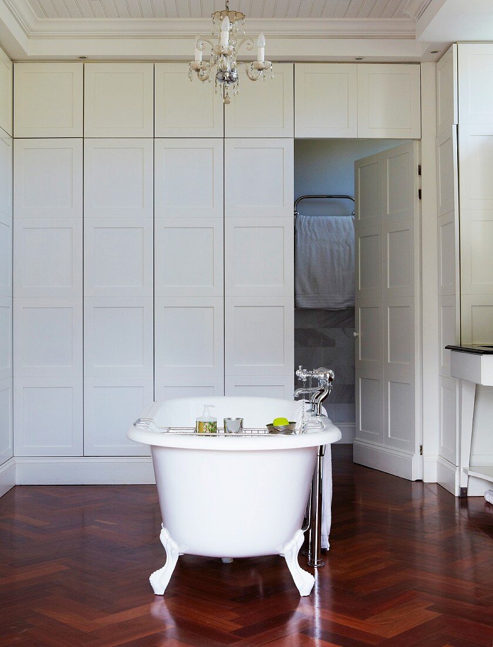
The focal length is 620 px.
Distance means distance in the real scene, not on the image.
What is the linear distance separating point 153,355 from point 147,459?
68 cm

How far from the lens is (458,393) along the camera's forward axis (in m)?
3.66

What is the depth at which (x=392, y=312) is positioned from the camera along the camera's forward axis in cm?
430

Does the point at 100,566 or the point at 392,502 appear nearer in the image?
the point at 100,566

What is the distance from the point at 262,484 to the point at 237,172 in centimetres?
239

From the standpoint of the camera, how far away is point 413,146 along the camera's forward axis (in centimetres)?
413

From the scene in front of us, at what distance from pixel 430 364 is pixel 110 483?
2.22 metres

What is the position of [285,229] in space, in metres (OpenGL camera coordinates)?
(0.25, 0.61, -4.05)

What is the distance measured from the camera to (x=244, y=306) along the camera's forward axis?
13.3ft

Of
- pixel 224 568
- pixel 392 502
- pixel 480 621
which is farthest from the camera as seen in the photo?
pixel 392 502

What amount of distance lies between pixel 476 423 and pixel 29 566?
2.55 meters

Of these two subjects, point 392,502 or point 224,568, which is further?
point 392,502

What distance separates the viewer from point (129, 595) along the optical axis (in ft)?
7.61

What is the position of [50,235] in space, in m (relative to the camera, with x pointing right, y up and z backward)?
(-1.28, 0.57, -4.02)

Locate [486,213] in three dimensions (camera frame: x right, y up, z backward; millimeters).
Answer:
(1458, 670, -3762)

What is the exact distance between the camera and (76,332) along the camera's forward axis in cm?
402

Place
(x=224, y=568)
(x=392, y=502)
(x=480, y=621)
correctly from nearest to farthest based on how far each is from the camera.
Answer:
1. (x=480, y=621)
2. (x=224, y=568)
3. (x=392, y=502)

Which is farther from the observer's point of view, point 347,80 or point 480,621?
point 347,80

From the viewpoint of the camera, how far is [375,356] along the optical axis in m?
4.46

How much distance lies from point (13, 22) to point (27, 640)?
333 centimetres

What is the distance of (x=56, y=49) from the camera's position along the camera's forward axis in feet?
13.0

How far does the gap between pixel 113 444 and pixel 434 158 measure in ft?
9.28

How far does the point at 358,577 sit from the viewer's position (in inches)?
98.1
